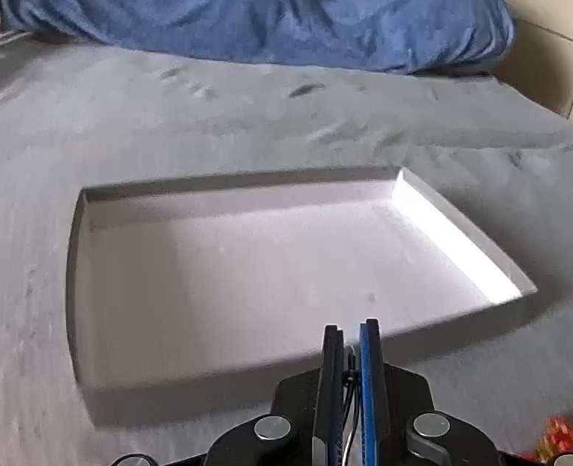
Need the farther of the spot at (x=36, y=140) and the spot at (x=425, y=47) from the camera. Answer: The spot at (x=425, y=47).
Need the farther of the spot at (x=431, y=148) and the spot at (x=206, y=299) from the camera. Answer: The spot at (x=431, y=148).
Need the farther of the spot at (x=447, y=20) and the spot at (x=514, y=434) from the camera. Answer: The spot at (x=447, y=20).
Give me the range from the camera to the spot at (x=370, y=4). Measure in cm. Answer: 100.2 centimeters.
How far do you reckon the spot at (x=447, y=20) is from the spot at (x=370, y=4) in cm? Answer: 19.5 centimeters.
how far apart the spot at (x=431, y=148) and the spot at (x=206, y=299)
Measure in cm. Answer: 41.9 centimeters.
